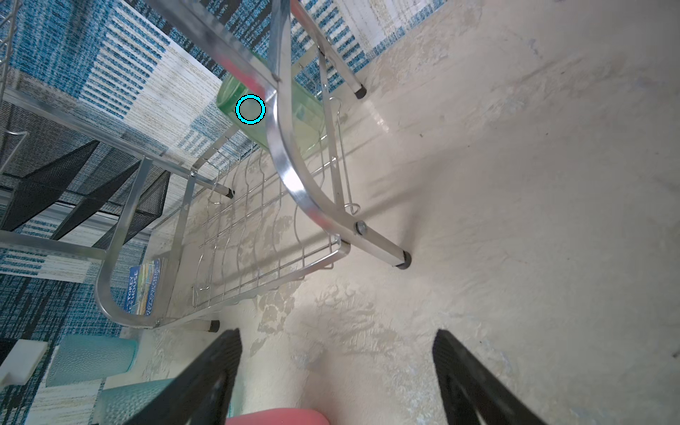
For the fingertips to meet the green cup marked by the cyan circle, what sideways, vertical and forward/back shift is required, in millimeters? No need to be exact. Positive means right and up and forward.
(-78, +65, +181)
